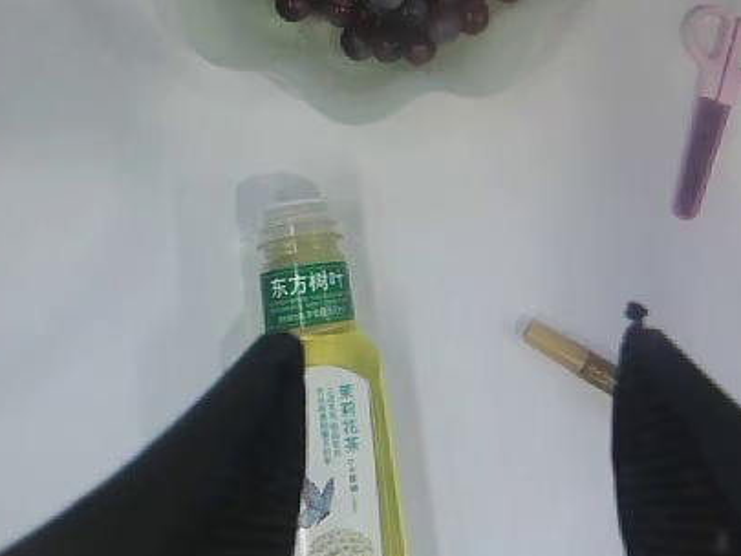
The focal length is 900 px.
the gold glue pen horizontal offset from tool tip = 4.4 cm to the right
fingertips to the pink scissors along approach axis = 39.9 cm
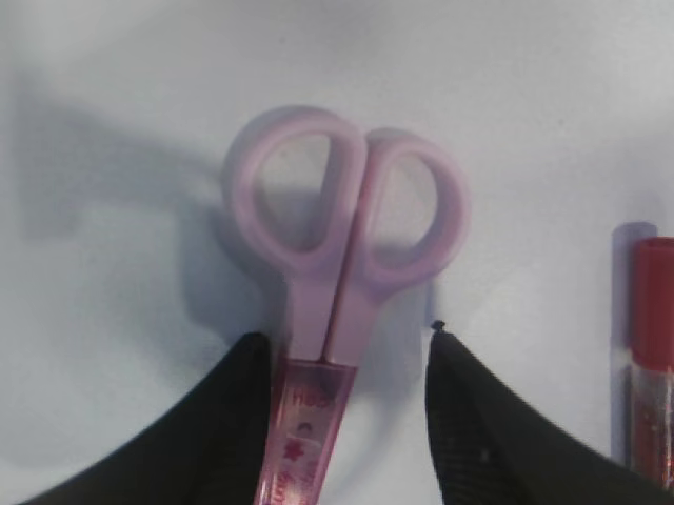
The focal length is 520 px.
fingertips to the pink scissors along approach axis = 0.6 cm
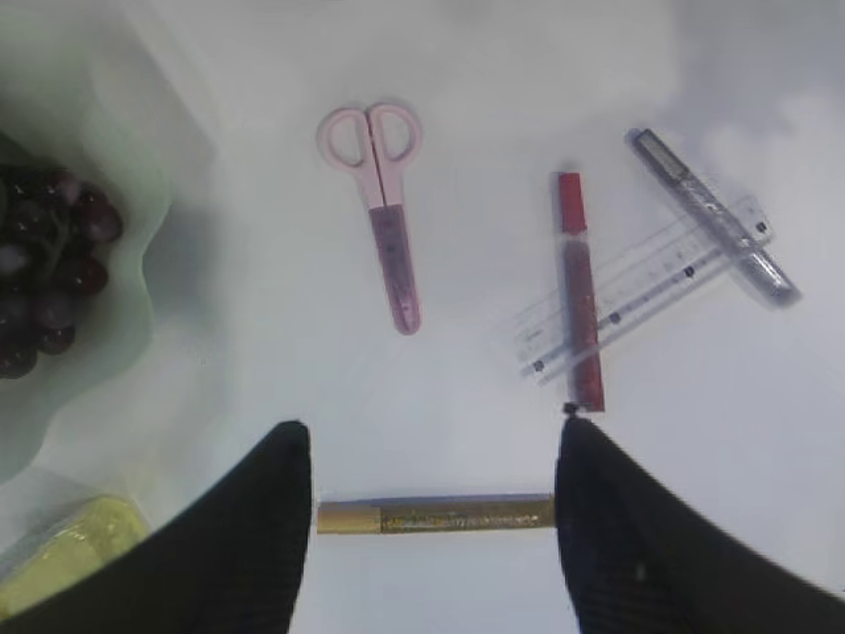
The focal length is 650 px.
fingertips to the gold glue pen near (x=398, y=515) along approach axis = 17.1 cm
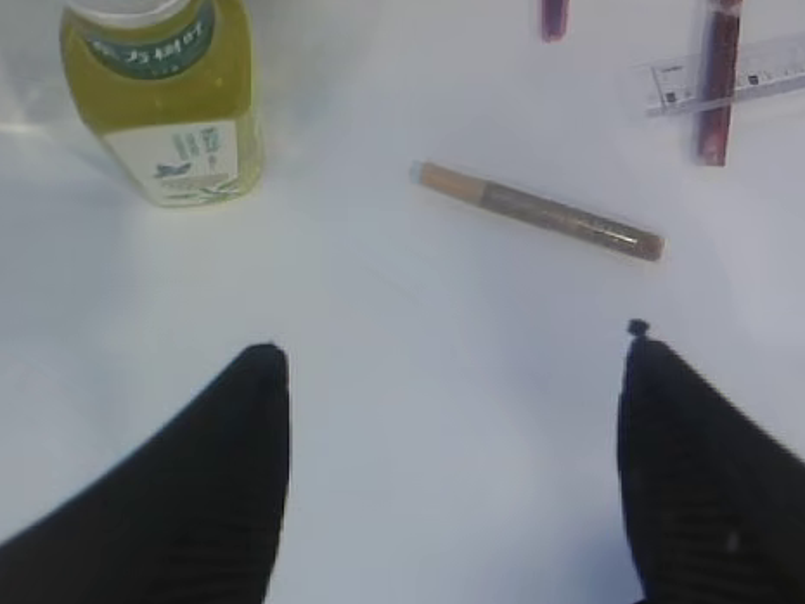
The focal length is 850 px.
fingertips to the bottle along approach axis = 13.5 cm
